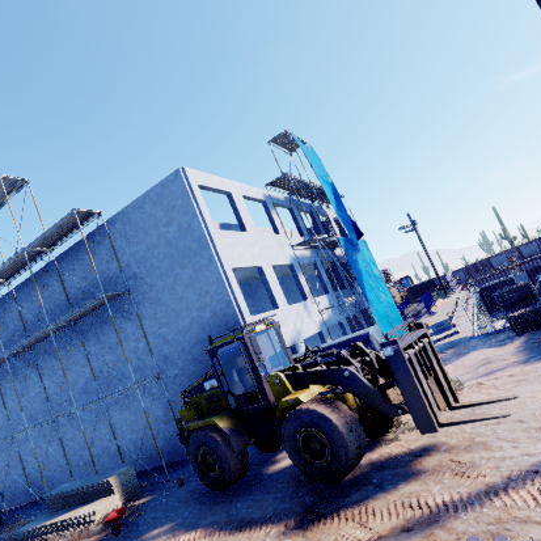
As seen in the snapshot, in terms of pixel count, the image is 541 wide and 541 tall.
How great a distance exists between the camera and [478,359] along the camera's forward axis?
54.9 ft

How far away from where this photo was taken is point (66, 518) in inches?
543

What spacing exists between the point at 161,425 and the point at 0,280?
39.6ft

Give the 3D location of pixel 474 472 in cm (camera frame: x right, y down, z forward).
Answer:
(384, 386, 829)

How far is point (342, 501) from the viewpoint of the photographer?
9.08 metres

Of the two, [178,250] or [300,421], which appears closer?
[300,421]

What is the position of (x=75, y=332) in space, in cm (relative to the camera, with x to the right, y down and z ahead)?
(-1018, 323, 2080)

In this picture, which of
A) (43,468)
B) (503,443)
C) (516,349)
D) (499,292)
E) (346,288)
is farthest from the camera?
(346,288)

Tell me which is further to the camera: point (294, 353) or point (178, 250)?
point (294, 353)

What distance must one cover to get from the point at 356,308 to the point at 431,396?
70.4 feet

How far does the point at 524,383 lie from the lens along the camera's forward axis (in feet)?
41.7

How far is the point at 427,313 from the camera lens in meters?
40.3

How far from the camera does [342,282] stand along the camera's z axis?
30929 millimetres

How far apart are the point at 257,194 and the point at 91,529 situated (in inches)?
684

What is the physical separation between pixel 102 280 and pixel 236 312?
24.9 ft

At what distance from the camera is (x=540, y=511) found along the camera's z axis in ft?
21.1

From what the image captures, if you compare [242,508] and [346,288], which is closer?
[242,508]

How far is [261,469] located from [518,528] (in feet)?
27.8

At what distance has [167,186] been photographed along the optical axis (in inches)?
707

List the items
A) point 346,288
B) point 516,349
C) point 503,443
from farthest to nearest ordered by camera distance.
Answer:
1. point 346,288
2. point 516,349
3. point 503,443

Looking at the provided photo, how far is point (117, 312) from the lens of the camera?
19.5 m

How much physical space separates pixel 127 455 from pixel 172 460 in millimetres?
2777

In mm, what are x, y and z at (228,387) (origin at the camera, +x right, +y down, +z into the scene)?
(-1352, 3647, 12854)
